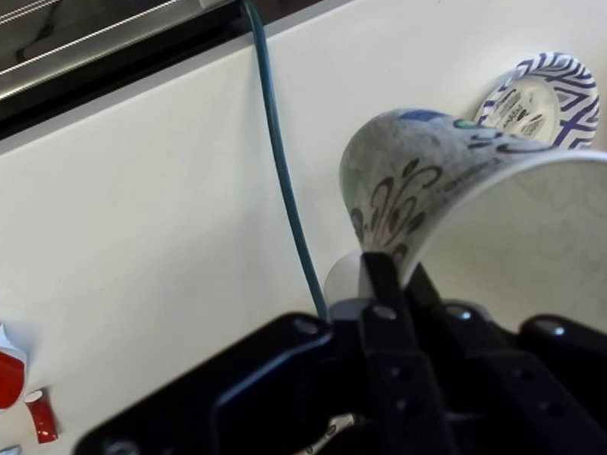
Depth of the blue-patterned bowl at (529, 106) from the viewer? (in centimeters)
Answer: around 57.5 cm
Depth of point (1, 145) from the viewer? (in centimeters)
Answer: around 41.5 cm
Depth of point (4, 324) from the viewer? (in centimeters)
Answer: around 45.8 cm
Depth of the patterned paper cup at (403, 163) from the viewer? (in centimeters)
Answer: around 18.9 cm
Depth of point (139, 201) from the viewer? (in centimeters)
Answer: around 45.7 cm
